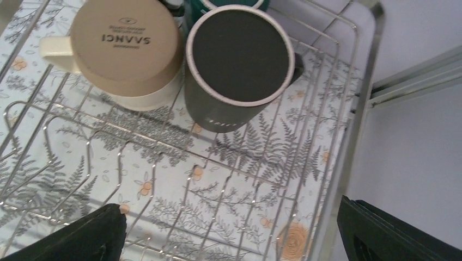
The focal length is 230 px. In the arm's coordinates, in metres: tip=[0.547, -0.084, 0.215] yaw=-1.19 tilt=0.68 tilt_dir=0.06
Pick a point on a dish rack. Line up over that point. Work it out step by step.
Dish rack: pixel (220, 194)
Spot straight below the gripper: (199, 191)
Error right in the picture ≈ 0.026 m
Error up in the picture ≈ -0.004 m
Picture right, in the arm's axes = (cos(yaw), sin(yaw)) = (cos(-1.19), sin(-1.19)) = (0.372, -0.928)
Picture up, in the arm's axes = (-sin(yaw), cos(yaw)) = (0.928, 0.372)
Move = error right × picture right + error up × picture up = 0.026 × (0.372, -0.928) + (-0.004) × (0.928, 0.372) = (0.006, -0.026) m
Target = tip + move = (0.547, -0.084) + (0.006, -0.026) = (0.553, -0.110) m
Distance to move = √(0.006² + (-0.026)²) = 0.027 m
Lined up to begin with (within 0.02 m)? 0.027 ≥ 0.02, so no
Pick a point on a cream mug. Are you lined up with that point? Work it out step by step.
Cream mug: pixel (121, 48)
Spot straight below the gripper: (199, 191)
Error right in the picture ≈ -0.074 m
Error up in the picture ≈ 0.118 m
Picture right, in the arm's axes = (cos(yaw), sin(yaw)) = (cos(-1.19), sin(-1.19)) = (0.372, -0.928)
Picture up, in the arm's axes = (-sin(yaw), cos(yaw)) = (0.928, 0.372)
Move = error right × picture right + error up × picture up = -0.074 × (0.372, -0.928) + 0.118 × (0.928, 0.372) = (0.082, 0.113) m
Target = tip + move = (0.547, -0.084) + (0.082, 0.113) = (0.629, 0.029) m
Distance to move = √(0.082² + 0.113²) = 0.140 m
Lined up (within 0.02 m)? 0.140 ≥ 0.02, so no
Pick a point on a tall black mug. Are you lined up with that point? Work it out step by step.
Tall black mug: pixel (244, 65)
Spot straight below the gripper: (199, 191)
Error right in the picture ≈ 0.020 m
Error up in the picture ≈ 0.096 m
Picture right, in the arm's axes = (cos(yaw), sin(yaw)) = (cos(-1.19), sin(-1.19)) = (0.372, -0.928)
Picture up, in the arm's axes = (-sin(yaw), cos(yaw)) = (0.928, 0.372)
Move = error right × picture right + error up × picture up = 0.020 × (0.372, -0.928) + 0.096 × (0.928, 0.372) = (0.097, 0.017) m
Target = tip + move = (0.547, -0.084) + (0.097, 0.017) = (0.644, -0.067) m
Distance to move = √(0.097² + 0.017²) = 0.098 m
Lined up (within 0.02 m)? 0.098 ≥ 0.02, so no
